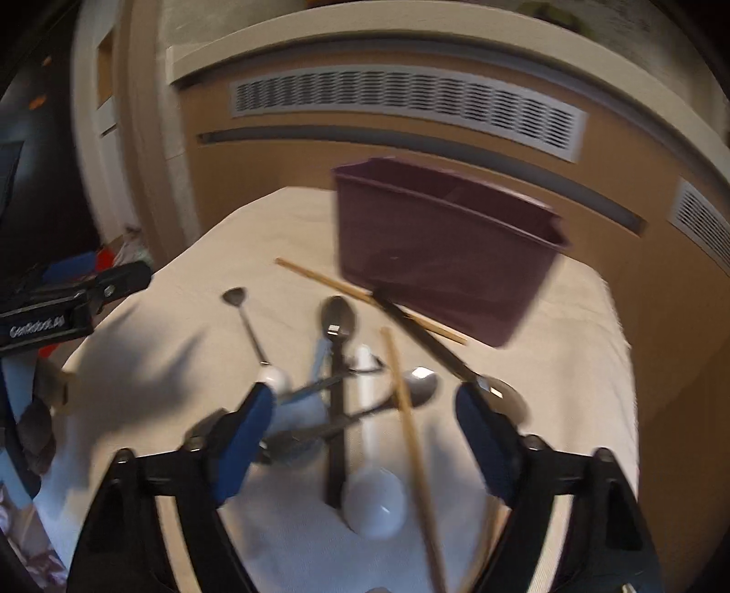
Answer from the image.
the spot at pixel column 303, row 505 z distance from camera - 0.128 m
the spot at pixel column 325, row 96 z distance from camera - 0.340 m
the spot at pixel column 164, row 113 z distance from camera - 0.400 m
the spot at pixel column 478, row 190 z distance from camera - 0.216 m
the spot at pixel column 588, row 384 z distance from camera - 0.175 m
